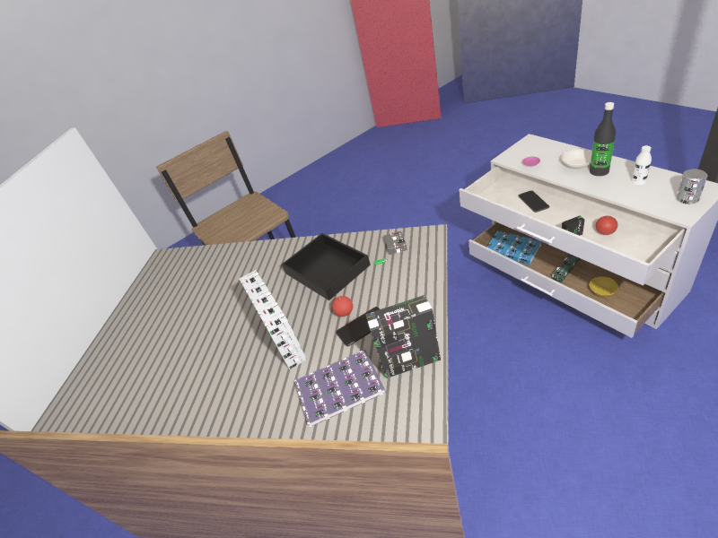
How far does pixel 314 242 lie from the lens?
1.726 metres

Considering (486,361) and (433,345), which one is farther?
(486,361)

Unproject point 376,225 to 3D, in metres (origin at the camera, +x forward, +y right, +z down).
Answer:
(2.970, 0.114, -0.284)

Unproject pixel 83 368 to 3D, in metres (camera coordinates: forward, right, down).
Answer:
(1.556, -0.943, 0.339)

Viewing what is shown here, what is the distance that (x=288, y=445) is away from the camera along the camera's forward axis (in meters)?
1.040

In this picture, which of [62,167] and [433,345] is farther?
[62,167]

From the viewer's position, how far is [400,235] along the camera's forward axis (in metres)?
1.660

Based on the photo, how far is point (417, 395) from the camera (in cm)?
120.2

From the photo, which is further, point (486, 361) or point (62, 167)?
point (486, 361)

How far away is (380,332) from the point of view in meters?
1.134

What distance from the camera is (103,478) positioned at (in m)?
1.366

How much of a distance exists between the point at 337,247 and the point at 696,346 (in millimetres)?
1548

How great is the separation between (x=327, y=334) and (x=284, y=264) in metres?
0.365

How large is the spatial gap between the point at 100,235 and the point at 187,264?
326 mm

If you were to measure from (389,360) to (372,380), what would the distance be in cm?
8.1

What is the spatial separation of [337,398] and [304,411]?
0.092m

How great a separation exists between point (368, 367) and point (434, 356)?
0.188m

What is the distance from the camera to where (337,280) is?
1.530 m

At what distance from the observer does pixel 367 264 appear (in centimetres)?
160.6

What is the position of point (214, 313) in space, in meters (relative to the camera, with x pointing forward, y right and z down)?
(1.613, -0.511, 0.157)

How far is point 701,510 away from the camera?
4.845 ft

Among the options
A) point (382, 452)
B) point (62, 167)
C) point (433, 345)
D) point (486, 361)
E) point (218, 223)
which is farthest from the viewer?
point (218, 223)

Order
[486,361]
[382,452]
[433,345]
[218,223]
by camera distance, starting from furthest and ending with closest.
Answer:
[218,223] → [486,361] → [433,345] → [382,452]
